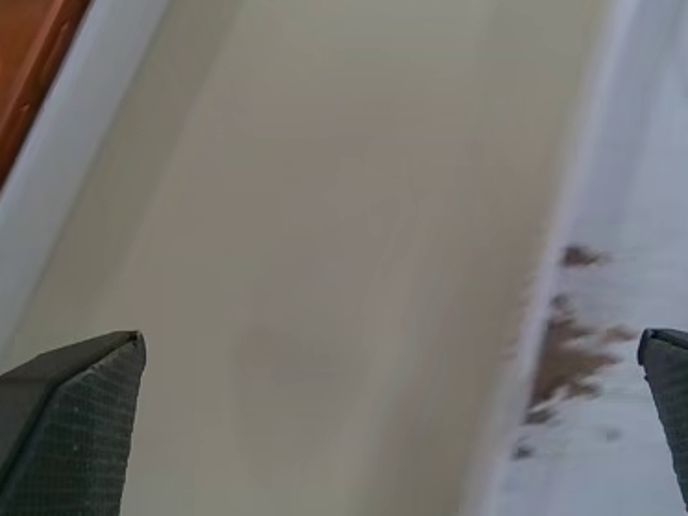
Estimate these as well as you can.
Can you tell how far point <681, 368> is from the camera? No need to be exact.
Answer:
About 4 in
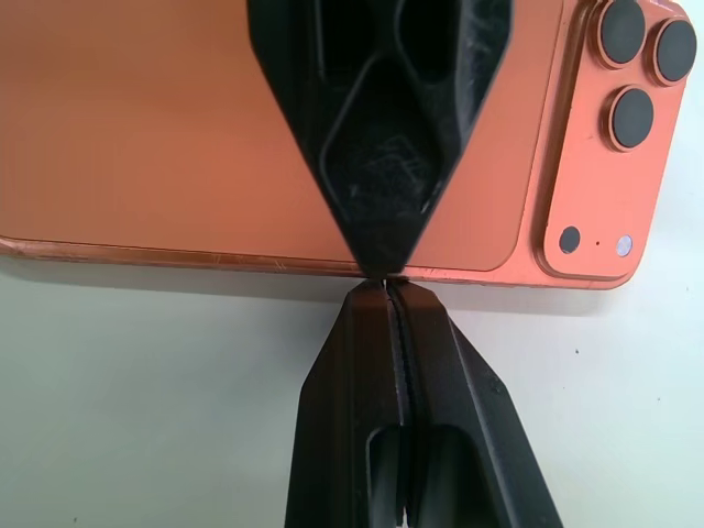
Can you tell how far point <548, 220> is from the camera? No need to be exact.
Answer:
About 4 in
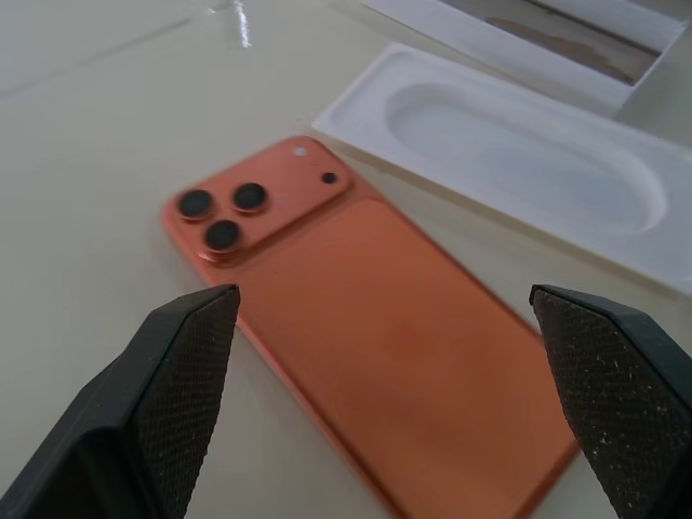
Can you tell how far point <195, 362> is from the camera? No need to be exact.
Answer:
About 3 in
